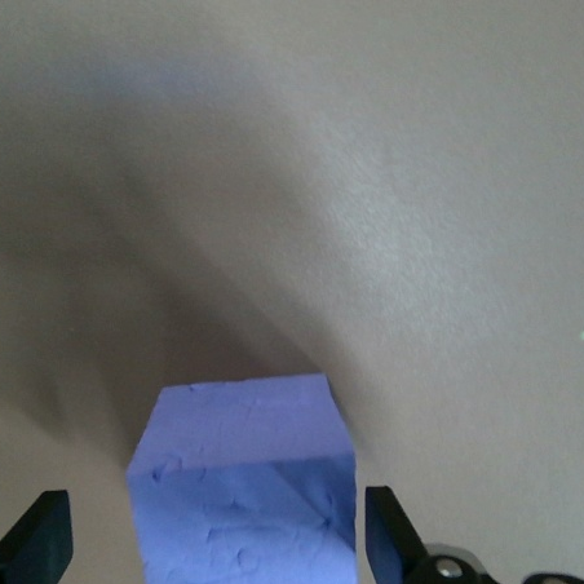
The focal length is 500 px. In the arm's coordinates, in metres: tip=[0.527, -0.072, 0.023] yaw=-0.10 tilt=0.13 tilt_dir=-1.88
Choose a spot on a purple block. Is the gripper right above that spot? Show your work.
Purple block: at (242, 470)
Spot straight below the gripper: (219, 494)
Gap right in the picture ≈ 0.008 m
Gap up in the picture ≈ 0.028 m
Picture right, in the arm's axes = (cos(yaw), sin(yaw)) = (cos(-0.10), sin(-0.10)) = (0.995, -0.100)
Picture up, in the arm's axes = (-sin(yaw), cos(yaw)) = (0.100, 0.995)
Move = gap right * picture right + gap up * picture up = 0.008 * (0.995, -0.100) + 0.028 * (0.100, 0.995) = (0.011, 0.027) m
Goal = tip + move = (0.527, -0.072) + (0.011, 0.027) = (0.538, -0.045) m
Distance to move = sqrt(0.011^2 + 0.027^2) = 0.029 m
Lined up (within 0.02 m)? 0.029 >= 0.02, so no
